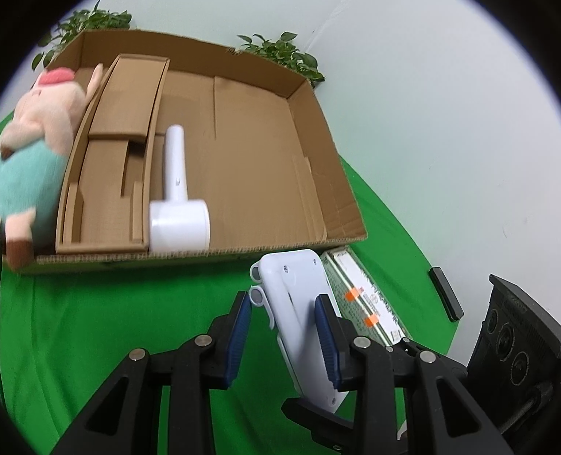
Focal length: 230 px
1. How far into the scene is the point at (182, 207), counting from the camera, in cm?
approximately 18.7 cm
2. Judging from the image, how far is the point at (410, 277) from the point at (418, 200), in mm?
approximately 267 mm
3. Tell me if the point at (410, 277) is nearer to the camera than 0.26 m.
no
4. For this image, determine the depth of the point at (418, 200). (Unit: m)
approximately 0.583 m
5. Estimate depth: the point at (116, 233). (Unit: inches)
approximately 6.1 in
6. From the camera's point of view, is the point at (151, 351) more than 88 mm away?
yes
